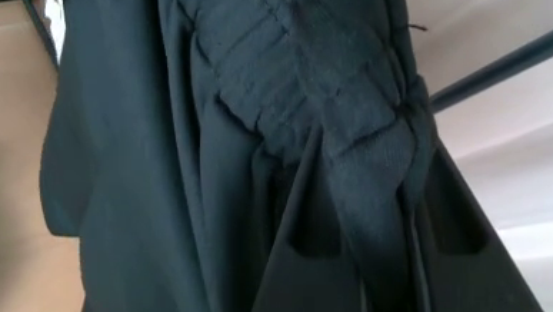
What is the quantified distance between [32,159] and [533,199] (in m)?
1.089

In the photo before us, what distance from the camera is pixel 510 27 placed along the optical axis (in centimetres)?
60.3

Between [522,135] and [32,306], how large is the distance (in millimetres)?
1062

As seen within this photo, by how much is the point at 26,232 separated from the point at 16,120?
0.267 meters

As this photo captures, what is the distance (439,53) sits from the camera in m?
0.735

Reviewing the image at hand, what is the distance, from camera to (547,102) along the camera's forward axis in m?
0.605

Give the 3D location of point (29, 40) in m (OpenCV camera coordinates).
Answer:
(-0.623, -0.296, 1.235)

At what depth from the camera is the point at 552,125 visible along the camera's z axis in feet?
2.008

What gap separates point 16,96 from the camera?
118.7 centimetres

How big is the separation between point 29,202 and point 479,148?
996 mm

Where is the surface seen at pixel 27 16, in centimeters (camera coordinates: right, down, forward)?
(-63.5, -36.2, 124.7)

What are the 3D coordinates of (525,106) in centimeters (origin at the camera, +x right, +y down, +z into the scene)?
(36.7, -7.3, 63.4)

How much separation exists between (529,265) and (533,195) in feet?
0.457

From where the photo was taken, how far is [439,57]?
0.737 meters

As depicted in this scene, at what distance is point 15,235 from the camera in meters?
1.110

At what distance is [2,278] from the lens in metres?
1.078

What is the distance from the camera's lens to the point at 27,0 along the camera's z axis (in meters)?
1.202
